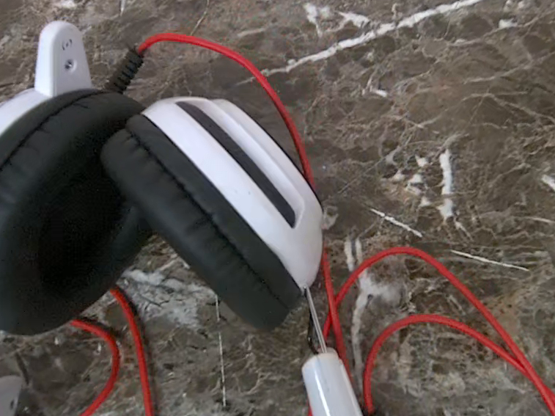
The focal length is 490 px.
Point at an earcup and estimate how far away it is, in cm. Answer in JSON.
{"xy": [161, 180], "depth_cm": 16.7}
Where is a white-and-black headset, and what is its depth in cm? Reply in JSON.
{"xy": [73, 172], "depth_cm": 18.6}
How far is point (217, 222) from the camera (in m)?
0.165
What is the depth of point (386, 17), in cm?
31.9
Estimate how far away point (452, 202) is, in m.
0.268
